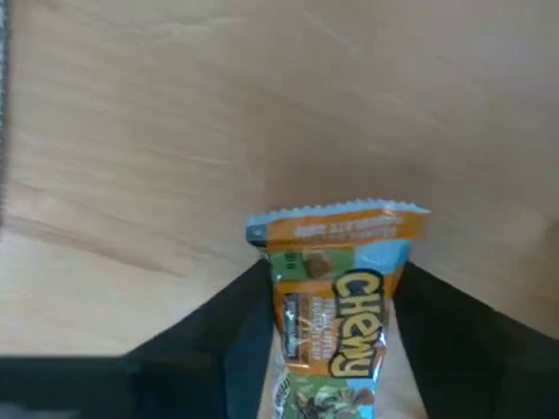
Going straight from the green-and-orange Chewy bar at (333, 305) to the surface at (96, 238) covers 6.6 centimeters.
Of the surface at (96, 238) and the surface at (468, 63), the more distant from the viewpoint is the surface at (96, 238).
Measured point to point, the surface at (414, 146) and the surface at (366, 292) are 3.6 centimeters apart.
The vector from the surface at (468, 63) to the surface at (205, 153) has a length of 6.1 centimeters.
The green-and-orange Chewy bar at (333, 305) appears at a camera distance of 8.8 centimeters.
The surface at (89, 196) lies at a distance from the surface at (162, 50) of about 4.3 centimeters.
